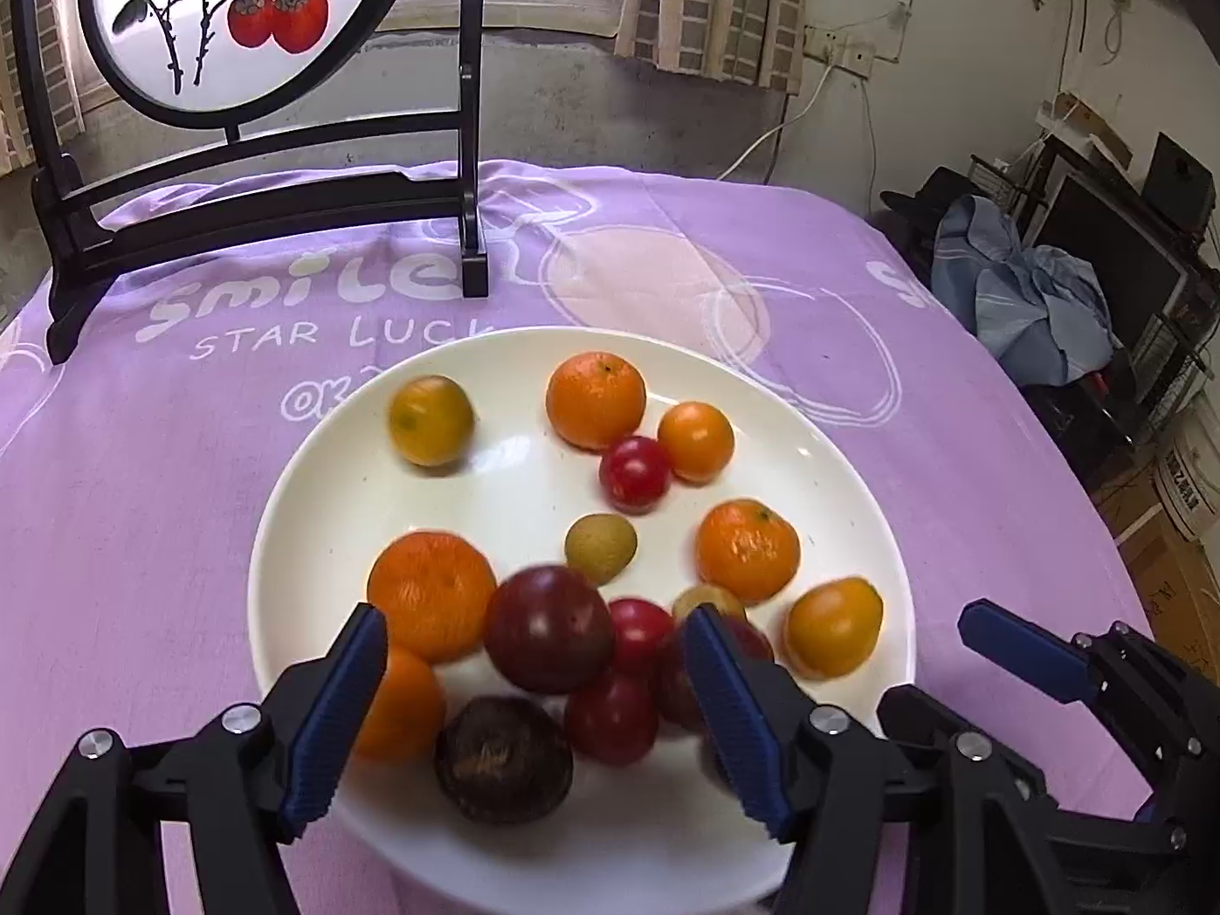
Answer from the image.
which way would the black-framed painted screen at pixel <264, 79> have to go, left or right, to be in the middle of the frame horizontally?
Right.
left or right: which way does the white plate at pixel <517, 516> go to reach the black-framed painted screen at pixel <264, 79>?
Left.
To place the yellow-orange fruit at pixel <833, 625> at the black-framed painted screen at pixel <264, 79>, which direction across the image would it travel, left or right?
Left.
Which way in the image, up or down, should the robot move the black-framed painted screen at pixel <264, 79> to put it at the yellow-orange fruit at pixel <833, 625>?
Down.
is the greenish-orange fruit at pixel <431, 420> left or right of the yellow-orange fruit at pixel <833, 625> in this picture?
Left.
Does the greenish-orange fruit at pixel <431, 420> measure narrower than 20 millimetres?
No.
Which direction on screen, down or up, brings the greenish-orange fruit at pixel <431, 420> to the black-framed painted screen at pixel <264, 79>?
Up.
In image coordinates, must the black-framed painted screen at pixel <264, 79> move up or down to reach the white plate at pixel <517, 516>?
Down.
